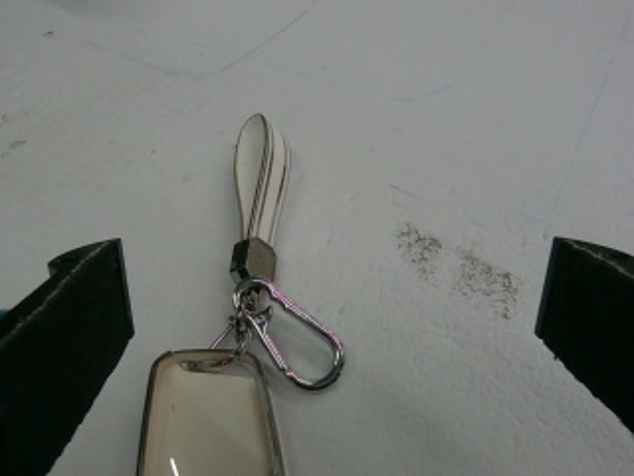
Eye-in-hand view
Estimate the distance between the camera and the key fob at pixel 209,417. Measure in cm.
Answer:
Looks like 12.6 centimeters.
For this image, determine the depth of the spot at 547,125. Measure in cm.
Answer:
It's about 22.8 centimeters away.
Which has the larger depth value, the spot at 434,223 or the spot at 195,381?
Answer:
The farther one is the spot at 434,223.
